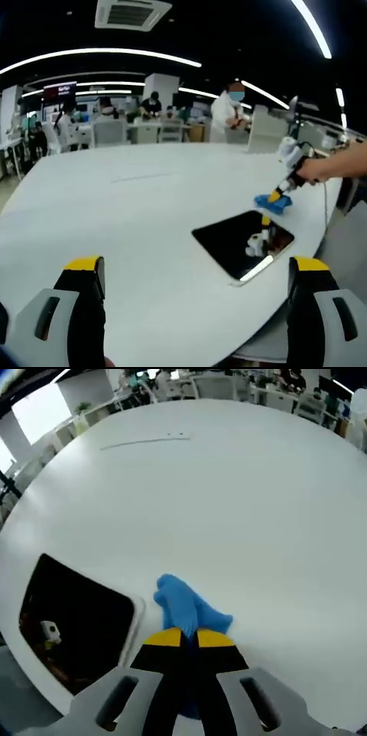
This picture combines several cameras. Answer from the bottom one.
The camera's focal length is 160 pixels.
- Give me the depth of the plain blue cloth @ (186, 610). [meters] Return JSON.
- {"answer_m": 0.110}
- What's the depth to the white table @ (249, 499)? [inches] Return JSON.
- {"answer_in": 7.9}
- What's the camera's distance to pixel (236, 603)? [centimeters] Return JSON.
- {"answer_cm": 14.3}
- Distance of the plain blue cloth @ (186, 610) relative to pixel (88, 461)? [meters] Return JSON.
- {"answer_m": 0.432}
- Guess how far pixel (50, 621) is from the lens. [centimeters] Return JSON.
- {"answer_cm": 14.1}
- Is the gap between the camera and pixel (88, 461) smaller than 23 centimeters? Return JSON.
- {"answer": false}
